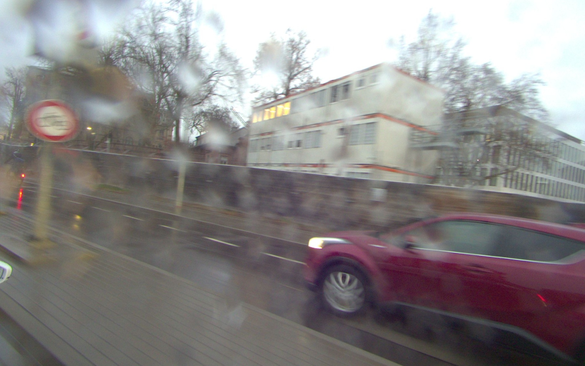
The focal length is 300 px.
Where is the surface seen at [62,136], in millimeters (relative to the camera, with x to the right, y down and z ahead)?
(-3510, -805, 4565)

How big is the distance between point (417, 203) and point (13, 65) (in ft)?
32.9

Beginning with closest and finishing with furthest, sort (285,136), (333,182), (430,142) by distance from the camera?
(333,182) < (430,142) < (285,136)

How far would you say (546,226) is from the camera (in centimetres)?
1186

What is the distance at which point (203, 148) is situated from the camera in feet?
189

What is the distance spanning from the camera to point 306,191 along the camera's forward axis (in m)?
12.2

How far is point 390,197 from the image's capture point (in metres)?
10.4

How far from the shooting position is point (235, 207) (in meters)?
14.0

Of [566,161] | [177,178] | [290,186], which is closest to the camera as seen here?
[290,186]

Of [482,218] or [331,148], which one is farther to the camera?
[331,148]

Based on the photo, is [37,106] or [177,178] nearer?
[37,106]

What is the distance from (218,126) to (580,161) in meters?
80.1

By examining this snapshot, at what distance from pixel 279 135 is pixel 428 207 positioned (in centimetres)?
1779

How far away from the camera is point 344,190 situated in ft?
37.2

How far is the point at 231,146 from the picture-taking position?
49399 millimetres

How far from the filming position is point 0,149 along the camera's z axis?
13.6ft

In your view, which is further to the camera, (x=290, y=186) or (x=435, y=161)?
(x=435, y=161)

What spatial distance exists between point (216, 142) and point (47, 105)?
148 ft

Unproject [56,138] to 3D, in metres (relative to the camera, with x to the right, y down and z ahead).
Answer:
(-3.56, -0.76, 4.51)

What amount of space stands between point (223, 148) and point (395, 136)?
36.3 m

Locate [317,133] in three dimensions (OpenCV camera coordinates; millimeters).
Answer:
(1666, -4027, 21671)

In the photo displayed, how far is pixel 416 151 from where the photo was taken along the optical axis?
18.9m

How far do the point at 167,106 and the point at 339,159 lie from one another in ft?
54.0
